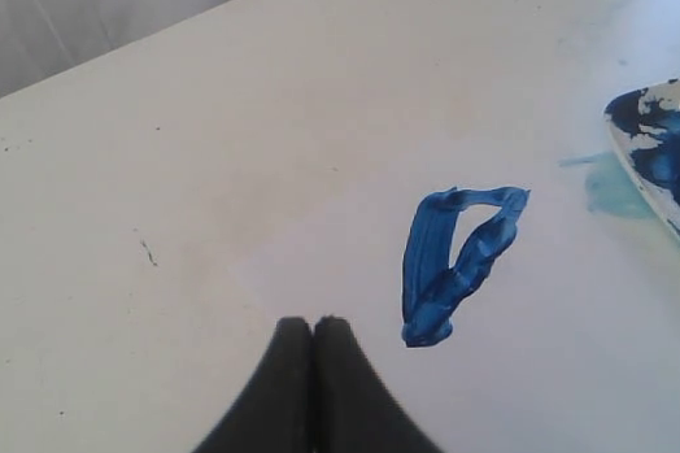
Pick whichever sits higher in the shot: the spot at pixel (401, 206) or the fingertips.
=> the spot at pixel (401, 206)
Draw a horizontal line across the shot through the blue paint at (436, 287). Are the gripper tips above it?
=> no
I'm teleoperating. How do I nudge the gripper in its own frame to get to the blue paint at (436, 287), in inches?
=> 3.2 inches to the right, 4.7 inches down and 9.7 inches forward
